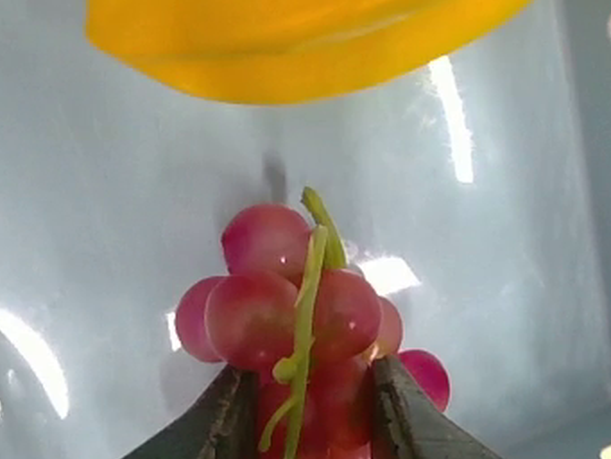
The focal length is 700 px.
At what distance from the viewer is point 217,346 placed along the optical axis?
5.11 inches

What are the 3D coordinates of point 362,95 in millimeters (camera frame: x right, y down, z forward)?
(13, -30, 163)

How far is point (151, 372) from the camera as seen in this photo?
17.7 centimetres

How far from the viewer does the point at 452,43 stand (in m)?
0.125

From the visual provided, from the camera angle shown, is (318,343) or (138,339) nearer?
(318,343)

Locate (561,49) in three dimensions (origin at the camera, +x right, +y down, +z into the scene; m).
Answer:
(0.061, -0.042, 0.168)

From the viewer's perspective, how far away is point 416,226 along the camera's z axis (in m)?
0.178

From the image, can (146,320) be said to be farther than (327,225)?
Yes

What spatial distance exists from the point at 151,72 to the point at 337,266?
5.1 centimetres

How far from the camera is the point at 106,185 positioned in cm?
15.8

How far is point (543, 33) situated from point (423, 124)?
35 millimetres

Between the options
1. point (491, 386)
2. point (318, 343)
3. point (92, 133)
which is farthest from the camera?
point (491, 386)

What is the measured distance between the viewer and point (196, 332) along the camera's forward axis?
0.484ft

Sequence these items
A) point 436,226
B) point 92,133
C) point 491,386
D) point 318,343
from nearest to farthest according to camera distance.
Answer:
1. point 318,343
2. point 92,133
3. point 436,226
4. point 491,386

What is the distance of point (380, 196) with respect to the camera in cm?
17.3

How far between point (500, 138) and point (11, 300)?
123 millimetres

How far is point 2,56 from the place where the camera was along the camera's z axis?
0.144 m

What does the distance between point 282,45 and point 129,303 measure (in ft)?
0.281

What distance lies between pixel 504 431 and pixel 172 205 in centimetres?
12.2

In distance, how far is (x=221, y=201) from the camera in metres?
0.164

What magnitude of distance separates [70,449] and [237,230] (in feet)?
0.266

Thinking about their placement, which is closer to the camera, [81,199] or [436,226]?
[81,199]

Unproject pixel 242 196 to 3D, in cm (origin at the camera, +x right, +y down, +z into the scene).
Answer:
(-1.5, -0.8, 16.5)
